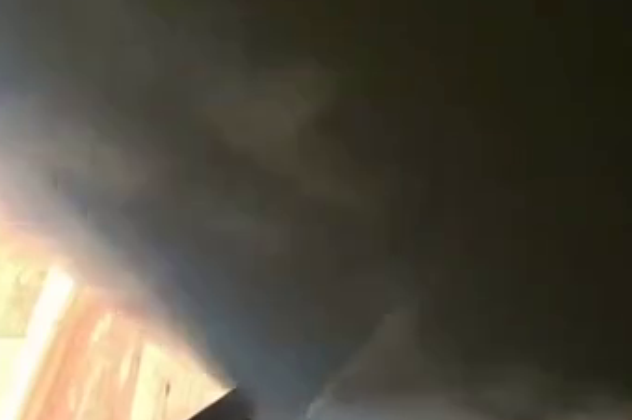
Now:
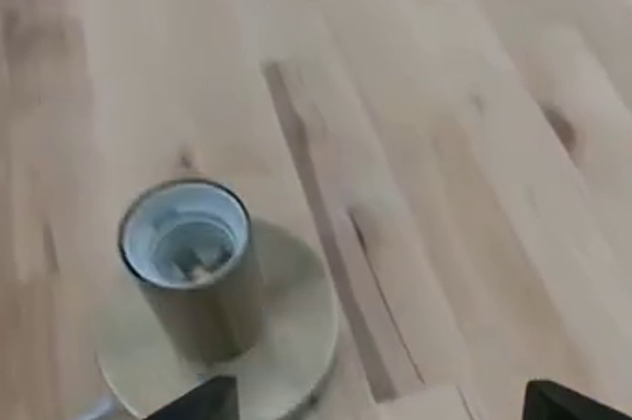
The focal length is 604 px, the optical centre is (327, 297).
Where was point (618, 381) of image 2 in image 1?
out of view
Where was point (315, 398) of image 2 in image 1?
out of view
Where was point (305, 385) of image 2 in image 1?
out of view
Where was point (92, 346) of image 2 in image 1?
out of view
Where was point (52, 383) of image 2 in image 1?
out of view
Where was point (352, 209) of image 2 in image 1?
out of view
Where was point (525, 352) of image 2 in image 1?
out of view
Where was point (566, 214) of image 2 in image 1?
out of view
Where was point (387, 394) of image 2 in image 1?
out of view
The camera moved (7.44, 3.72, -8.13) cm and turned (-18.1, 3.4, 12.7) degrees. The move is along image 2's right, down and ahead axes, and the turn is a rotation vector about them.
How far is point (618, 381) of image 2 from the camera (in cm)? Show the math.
Match in image 1: out of view, so can't triangulate
Depth by eye ≈ 24.1 cm
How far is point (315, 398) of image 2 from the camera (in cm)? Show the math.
Match in image 1: out of view, so can't triangulate
Depth by eye ≈ 23.8 cm
